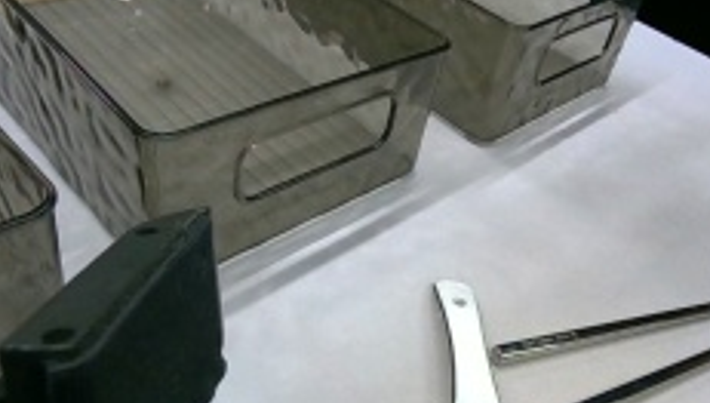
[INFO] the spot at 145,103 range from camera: 14.3in.
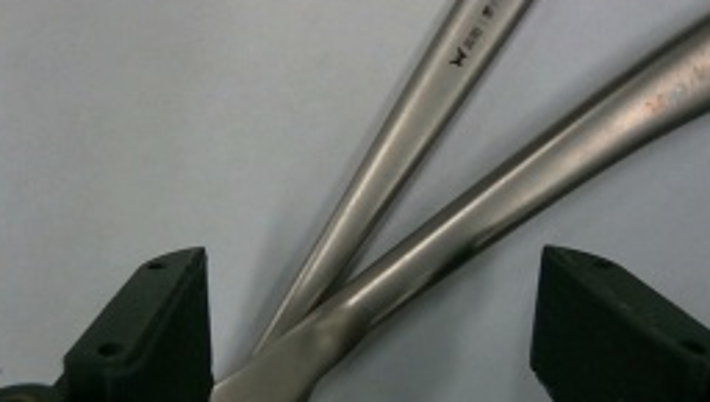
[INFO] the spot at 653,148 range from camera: 4.9in.
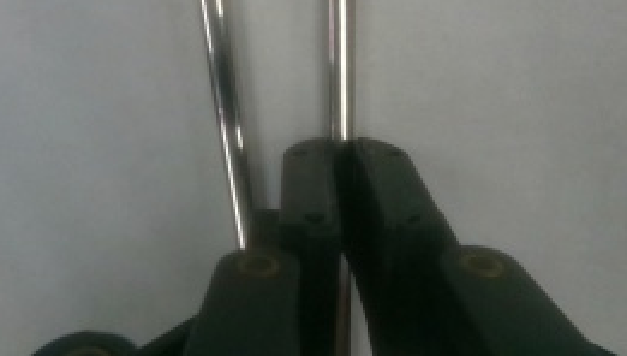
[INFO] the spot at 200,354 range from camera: 2.2in.
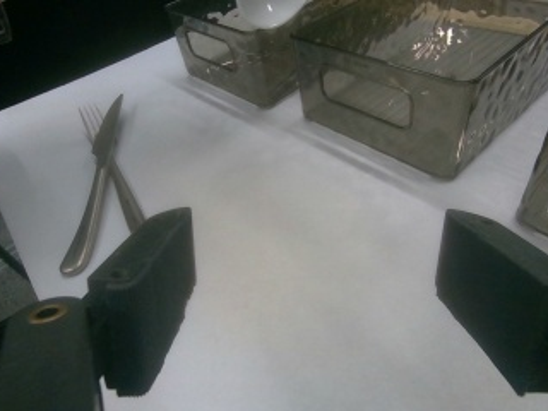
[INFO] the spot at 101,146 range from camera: 14.2in.
